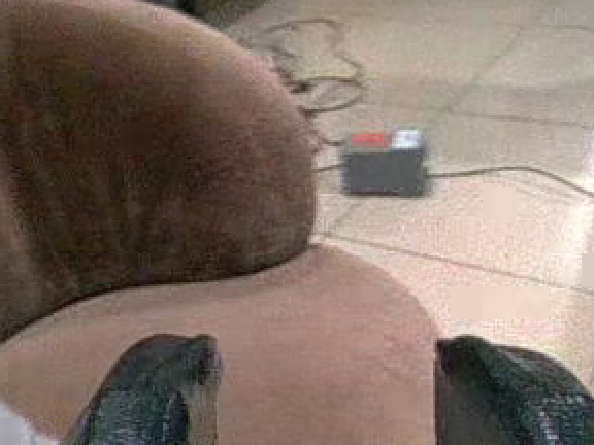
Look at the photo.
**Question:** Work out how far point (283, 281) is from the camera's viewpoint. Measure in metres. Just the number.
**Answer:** 0.862

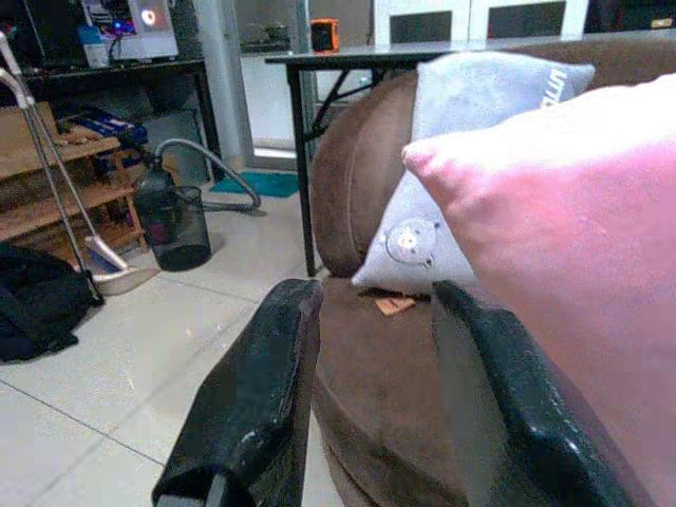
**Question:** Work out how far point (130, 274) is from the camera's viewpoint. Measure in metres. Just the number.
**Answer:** 1.415

